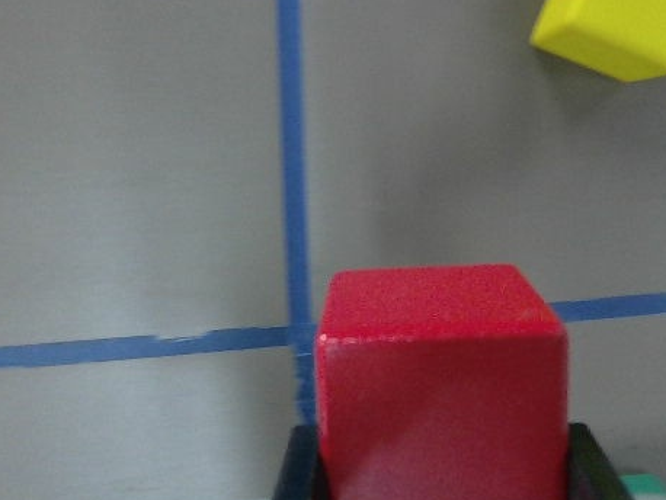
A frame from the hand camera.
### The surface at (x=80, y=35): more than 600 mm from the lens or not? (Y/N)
N

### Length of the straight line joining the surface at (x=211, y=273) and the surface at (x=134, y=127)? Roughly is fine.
70 mm

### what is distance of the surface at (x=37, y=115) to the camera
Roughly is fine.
286 mm

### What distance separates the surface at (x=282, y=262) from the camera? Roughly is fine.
301 mm

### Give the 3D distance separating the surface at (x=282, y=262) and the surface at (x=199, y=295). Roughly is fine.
39 mm

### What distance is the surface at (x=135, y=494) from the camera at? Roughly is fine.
316 mm

